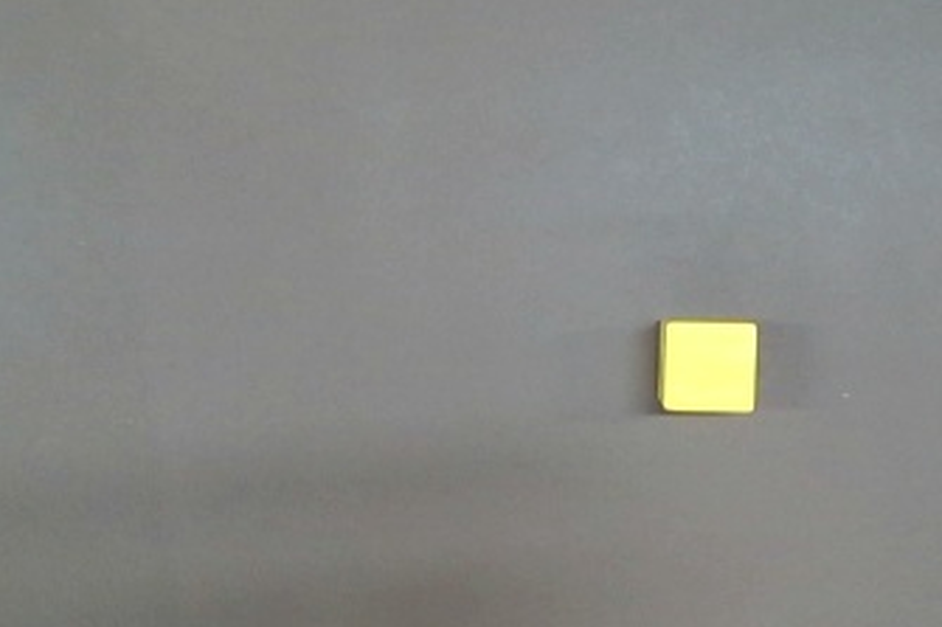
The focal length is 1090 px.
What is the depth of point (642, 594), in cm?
66.4
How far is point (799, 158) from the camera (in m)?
0.637
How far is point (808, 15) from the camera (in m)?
0.629
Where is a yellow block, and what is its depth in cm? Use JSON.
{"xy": [710, 369], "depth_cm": 61.9}
